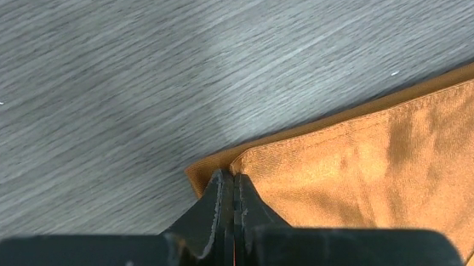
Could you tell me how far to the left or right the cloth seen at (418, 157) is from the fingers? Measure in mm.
Right by 99 millimetres
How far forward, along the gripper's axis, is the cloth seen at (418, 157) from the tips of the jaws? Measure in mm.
23 millimetres
